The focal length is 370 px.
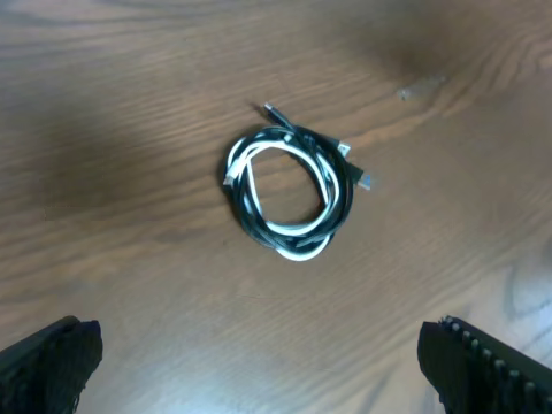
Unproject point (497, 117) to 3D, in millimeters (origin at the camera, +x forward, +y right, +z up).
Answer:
(472, 275, 111)

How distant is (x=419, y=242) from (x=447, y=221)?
0.154 feet

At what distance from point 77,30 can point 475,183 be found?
0.432 meters

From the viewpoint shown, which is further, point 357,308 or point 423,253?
point 423,253

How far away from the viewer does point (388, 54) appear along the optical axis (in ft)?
1.452

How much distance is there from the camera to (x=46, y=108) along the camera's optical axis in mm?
292

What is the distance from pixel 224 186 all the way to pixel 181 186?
3.6cm

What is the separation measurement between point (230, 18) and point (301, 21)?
0.271 ft

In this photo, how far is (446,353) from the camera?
9.6 cm

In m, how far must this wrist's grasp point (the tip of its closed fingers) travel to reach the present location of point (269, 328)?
0.214

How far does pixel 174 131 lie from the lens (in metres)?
0.323

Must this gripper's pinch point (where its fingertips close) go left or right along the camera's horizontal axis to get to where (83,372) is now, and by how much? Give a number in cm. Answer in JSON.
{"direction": "left", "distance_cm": 4.8}

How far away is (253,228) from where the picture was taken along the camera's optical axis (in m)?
0.302

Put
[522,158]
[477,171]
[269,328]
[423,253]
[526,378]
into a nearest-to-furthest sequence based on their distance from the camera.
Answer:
[526,378] < [269,328] < [423,253] < [477,171] < [522,158]

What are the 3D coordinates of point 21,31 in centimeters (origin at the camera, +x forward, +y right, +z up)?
(30.4, -21.5, 14.8)

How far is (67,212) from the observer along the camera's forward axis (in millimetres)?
274

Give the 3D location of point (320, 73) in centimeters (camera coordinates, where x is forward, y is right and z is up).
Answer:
(39.9, 4.7, 14.2)

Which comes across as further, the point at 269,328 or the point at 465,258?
the point at 465,258

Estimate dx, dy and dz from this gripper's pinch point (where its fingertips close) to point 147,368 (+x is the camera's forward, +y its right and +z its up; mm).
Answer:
(166, -87, -81)

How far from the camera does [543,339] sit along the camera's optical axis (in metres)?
0.389

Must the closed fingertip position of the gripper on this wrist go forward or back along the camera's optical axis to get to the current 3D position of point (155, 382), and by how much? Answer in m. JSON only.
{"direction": "forward", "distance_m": 0.166}

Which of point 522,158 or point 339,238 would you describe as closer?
point 339,238

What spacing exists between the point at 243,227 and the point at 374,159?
16.1 cm

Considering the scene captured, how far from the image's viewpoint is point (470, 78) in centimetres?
47.9

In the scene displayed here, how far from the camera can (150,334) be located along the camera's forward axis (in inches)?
10.58

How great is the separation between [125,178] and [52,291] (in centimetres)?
9.9

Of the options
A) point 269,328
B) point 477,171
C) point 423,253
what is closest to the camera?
point 269,328
